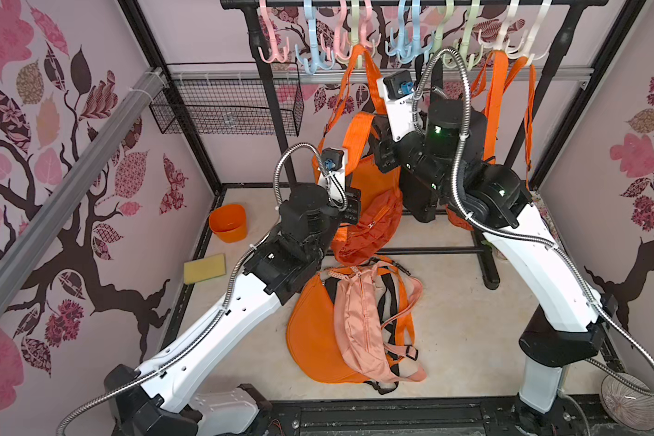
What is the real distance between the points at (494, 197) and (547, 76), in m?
0.421
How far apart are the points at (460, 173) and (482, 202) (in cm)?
4.5
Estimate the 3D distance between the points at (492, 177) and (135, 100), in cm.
81.6
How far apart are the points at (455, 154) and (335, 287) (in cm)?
63.1
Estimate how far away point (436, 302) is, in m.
0.938
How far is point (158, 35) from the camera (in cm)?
86.8
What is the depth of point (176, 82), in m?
0.933
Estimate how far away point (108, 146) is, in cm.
70.5
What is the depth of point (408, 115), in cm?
46.8
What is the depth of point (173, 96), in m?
0.946
